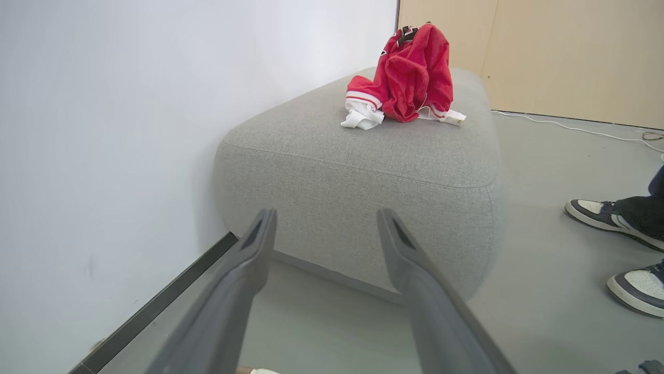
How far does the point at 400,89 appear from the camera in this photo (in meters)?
0.416

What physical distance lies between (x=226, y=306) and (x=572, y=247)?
92.7 centimetres

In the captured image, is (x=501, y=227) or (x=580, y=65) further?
(x=580, y=65)

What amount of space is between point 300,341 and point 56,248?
427 mm

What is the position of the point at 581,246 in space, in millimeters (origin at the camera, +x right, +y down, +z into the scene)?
(692, 180, 666)

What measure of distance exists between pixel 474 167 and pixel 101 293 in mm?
650

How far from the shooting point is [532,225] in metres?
0.752

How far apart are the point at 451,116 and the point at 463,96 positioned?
0.243 m

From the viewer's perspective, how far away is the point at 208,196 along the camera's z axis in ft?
1.957

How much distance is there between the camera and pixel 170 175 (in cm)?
50.0

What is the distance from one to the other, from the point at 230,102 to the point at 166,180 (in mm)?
218

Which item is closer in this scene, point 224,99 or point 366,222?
point 366,222

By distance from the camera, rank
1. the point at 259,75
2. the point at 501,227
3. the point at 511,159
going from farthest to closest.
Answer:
the point at 511,159 → the point at 259,75 → the point at 501,227

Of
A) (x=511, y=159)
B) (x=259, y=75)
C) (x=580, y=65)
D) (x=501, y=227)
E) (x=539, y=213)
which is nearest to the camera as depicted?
(x=501, y=227)

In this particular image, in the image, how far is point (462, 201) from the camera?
0.341 meters

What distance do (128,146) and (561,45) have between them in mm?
2097

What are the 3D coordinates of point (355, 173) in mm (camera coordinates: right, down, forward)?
(39, -12, 387)

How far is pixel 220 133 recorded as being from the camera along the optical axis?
0.581 m

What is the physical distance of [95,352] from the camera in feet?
1.426

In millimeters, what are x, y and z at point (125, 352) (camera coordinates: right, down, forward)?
(-397, 335, 475)

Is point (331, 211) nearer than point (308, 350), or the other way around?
point (331, 211)

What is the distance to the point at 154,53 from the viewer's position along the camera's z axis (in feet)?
1.372

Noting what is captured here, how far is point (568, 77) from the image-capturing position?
1.452m
